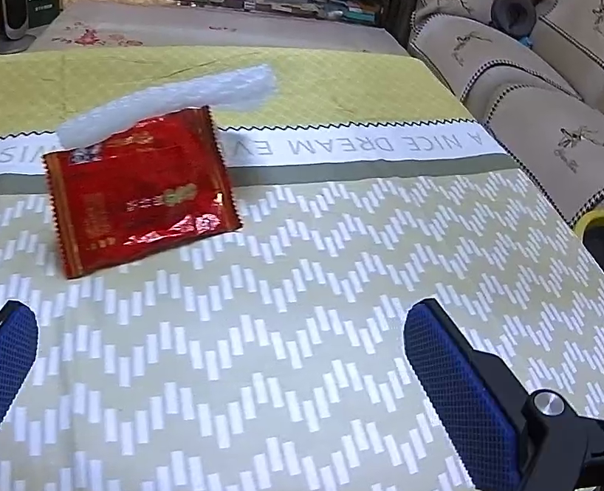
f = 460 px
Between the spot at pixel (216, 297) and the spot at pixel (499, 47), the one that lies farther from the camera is the spot at pixel (499, 47).
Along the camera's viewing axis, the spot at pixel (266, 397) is 8.3 in out.
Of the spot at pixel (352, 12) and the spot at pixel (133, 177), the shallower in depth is the spot at pixel (133, 177).
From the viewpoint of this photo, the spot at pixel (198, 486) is 6.8 in away.
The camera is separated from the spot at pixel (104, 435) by 6.9 in.
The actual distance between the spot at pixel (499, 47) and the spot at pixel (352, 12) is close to 41.2 in.
